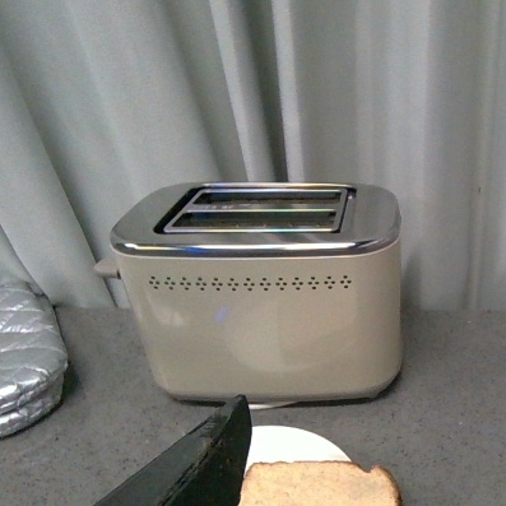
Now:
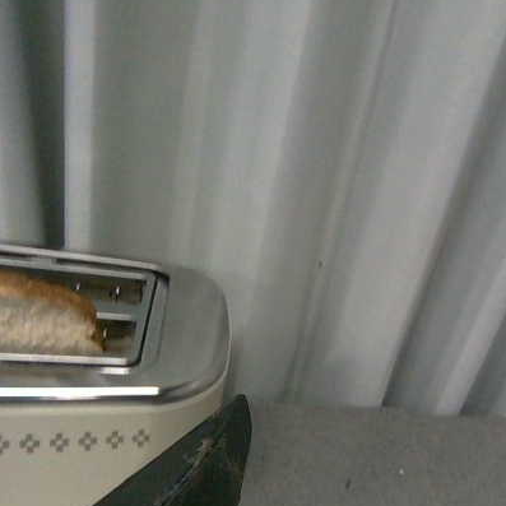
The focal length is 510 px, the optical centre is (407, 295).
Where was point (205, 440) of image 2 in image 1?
on the gripper
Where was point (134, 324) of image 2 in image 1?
[335, 212]
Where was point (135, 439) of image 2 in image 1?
[342, 282]
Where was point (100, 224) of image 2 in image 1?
[309, 171]
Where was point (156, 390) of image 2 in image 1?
[350, 244]
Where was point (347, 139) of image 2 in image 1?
[483, 66]
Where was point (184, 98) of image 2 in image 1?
[354, 64]
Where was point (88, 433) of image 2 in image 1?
[313, 278]
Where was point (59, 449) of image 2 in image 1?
[297, 290]
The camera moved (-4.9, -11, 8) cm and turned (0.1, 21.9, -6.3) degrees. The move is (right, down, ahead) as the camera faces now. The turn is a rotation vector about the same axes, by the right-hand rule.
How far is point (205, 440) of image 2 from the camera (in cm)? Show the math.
In image 1: it moves with the camera, so can't triangulate
Depth by eye ≈ 8.2 cm
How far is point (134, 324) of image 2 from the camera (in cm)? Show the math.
In image 1: (335, 212)
Lens distortion: small
With the camera's turn undone = (335, 212) rotated by (-0.1, -21.9, 6.3) degrees = (126, 181)
Parallax in y = 181 - 324 = -143 px
Pixels from centre = 181 - 295 = -114 px
Depth = (focal length × move down - pixels from centre × move ahead) / parallax = (510 × (-11) - (-114) × 8) / (-143) = (-5610 - (-912)) / (-143) = -4698 / (-143) = 32.9 cm
